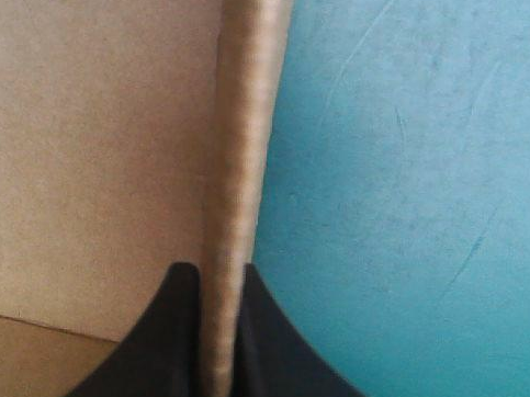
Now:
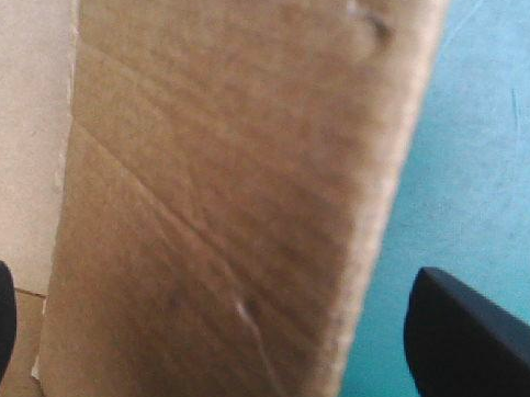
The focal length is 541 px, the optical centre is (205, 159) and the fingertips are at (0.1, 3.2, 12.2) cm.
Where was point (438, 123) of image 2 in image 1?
[341, 138]
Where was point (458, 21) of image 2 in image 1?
[347, 56]
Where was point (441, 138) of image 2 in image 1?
[345, 150]
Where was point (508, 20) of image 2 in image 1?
[386, 53]
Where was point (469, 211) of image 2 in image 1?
[375, 209]
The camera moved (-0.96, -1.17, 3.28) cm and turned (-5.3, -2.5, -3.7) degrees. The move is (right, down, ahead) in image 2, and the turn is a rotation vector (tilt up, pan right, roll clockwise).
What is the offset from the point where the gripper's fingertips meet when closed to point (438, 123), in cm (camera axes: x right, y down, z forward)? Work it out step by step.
Match in image 1: (341, 138)
Lens distortion: small
Without the rotation = (341, 138) rotated by (5.3, 2.5, 3.7) degrees = (370, 97)
Shift in x = 370 - 438 = -68 px
Pixels from centre = 370 - 205 = 165 px
Depth = (focal length × move right - pixels from centre × move ahead) / shift = (541 × (-0.96) - 165 × 3.28) / (-68) = (-519.36 - 541.2) / (-68) = -1060.56 / (-68) = 15.6 cm
Right of the camera = (x - centre x) × depth / focal length = (438 - 205) × 15.6 / 541 = 6.7 cm
Down from the camera = (y - centre y) × depth / focal length = (123 - 159) × 15.6 / 541 = -1.0 cm
Offset = (right, down, depth) - fingertips = (6.7, -1.0, 15.6) - (0.1, 3.2, 12.2) = (6.6, -4.2, 3.4) cm
Between the fingers? no
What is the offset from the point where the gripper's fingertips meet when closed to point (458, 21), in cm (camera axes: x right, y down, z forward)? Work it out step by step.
Match in image 1: (347, 56)
Lens distortion: small
Without the rotation = (347, 56) rotated by (5.3, 2.5, 3.7) degrees = (384, 12)
Shift in x = 384 - 458 = -74 px
Pixels from centre = 384 - 205 = 179 px
Depth = (focal length × move right - pixels from centre × move ahead) / shift = (541 × (-0.96) - 179 × 3.28) / (-74) = (-519.36 - 587.12) / (-74) = -1106.48 / (-74) = 15.0 cm
Right of the camera = (x - centre x) × depth / focal length = (458 - 205) × 15.0 / 541 = 7.0 cm
Down from the camera = (y - centre y) × depth / focal length = (21 - 159) × 15.0 / 541 = -3.8 cm
Offset = (right, down, depth) - fingertips = (7.0, -3.8, 15.0) - (0.1, 3.2, 12.2) = (6.9, -7.0, 2.8) cm
Between the fingers? no
